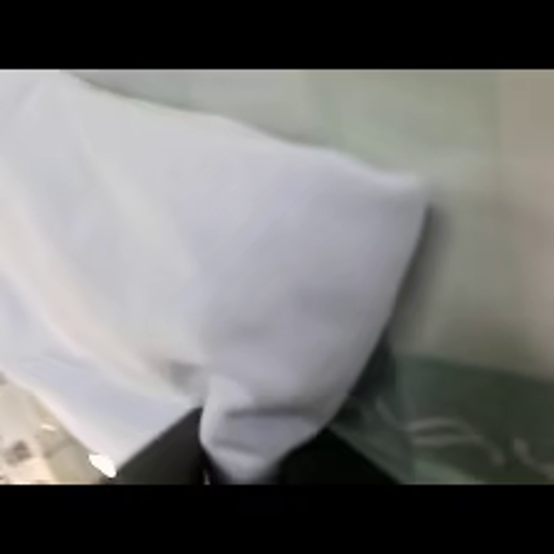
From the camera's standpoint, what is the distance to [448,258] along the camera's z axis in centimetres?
10.9

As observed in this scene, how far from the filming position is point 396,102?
10.2 centimetres

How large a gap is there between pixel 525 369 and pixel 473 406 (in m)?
0.018

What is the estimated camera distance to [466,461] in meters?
0.134

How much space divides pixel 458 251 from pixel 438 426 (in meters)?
0.046

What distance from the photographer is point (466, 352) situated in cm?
11.8

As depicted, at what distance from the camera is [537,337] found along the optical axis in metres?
0.103

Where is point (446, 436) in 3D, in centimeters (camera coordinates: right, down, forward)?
(4.8, 3.0, 13.2)

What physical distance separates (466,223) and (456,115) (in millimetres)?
19

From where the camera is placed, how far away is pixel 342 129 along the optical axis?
114 millimetres

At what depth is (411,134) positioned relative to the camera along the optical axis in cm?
10.3

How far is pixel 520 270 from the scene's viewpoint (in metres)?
0.099

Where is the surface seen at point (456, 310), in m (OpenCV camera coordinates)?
(0.043, 0.001, 0.114)

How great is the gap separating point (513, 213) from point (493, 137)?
0.013 m

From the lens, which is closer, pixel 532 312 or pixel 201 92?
pixel 532 312

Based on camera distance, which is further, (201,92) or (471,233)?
(201,92)

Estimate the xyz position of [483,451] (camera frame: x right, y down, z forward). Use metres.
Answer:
(0.055, 0.033, 0.129)

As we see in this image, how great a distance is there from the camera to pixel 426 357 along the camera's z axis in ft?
0.412

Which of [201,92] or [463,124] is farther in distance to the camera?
[201,92]
